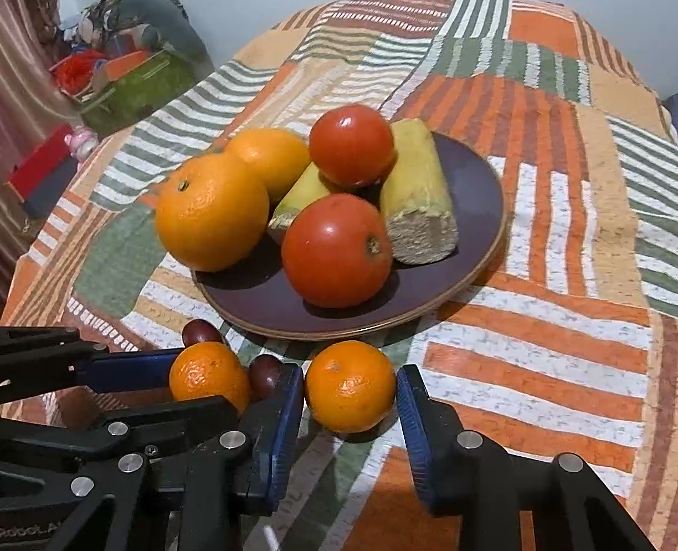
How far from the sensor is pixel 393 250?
6.09 inches

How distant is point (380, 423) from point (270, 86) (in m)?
0.42

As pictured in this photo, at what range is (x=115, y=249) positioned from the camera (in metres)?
0.25

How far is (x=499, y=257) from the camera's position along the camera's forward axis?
17.4 centimetres

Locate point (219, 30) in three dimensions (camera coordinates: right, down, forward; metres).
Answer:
(-0.557, -1.136, 1.217)

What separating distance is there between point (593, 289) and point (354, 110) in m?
0.16

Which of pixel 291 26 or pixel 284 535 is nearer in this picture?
pixel 284 535

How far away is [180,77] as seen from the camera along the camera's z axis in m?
1.32

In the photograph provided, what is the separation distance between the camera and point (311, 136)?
180 mm

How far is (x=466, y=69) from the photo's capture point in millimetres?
344

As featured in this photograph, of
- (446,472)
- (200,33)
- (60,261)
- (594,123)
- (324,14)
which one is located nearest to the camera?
(446,472)

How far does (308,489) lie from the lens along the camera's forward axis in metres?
0.11

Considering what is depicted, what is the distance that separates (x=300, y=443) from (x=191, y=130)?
1.272 ft

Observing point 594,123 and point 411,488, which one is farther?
point 594,123

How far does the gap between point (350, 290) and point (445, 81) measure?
31.2 cm

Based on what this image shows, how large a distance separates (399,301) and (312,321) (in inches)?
1.58

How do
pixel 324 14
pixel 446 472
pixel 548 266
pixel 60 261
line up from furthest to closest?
pixel 324 14
pixel 60 261
pixel 548 266
pixel 446 472

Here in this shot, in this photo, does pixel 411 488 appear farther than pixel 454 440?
Yes

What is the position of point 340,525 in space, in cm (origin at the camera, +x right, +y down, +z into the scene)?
(0.0, 8.7, 9.7)

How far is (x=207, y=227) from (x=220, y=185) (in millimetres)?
22

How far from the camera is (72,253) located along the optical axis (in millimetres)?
288

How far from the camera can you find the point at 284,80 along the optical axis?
1.302ft

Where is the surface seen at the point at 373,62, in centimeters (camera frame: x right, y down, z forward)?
(4.4, -28.3, 39.1)
